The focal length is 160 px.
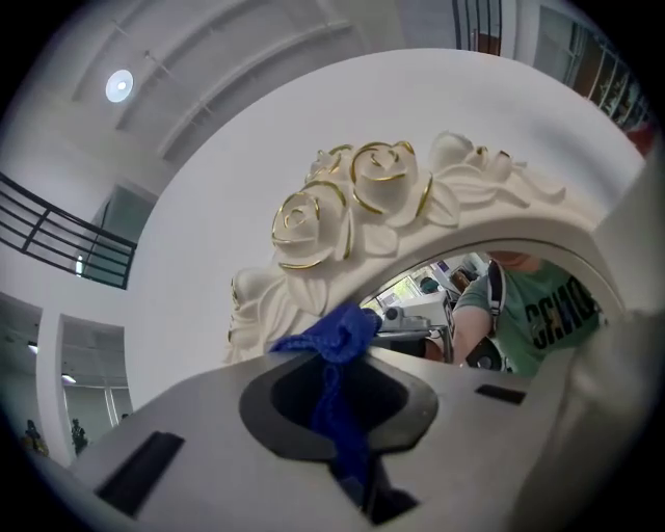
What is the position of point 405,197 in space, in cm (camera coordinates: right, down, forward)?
(3.8, -3.5, 7.3)

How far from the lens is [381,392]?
6.5cm

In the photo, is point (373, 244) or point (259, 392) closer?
point (259, 392)

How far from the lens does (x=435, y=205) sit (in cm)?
7.0

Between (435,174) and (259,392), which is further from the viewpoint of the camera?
(435,174)

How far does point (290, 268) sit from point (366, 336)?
0.06 metres

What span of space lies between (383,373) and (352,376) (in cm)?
2.8

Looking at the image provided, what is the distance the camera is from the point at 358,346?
84 millimetres

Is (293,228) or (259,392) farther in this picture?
(293,228)

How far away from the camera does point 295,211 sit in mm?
83

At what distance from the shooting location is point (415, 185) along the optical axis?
71mm

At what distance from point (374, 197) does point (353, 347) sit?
3.24 inches

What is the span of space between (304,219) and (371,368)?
0.275ft

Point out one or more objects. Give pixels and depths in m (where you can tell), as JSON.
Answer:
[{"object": "cloth", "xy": [336, 338], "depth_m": 0.085}, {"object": "glass", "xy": [488, 302]}]

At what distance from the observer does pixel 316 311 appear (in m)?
0.08

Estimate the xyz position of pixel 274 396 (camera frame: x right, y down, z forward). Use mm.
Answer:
(-24, 55, 53)

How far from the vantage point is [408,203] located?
0.07 metres

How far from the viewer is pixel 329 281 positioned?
0.08 metres
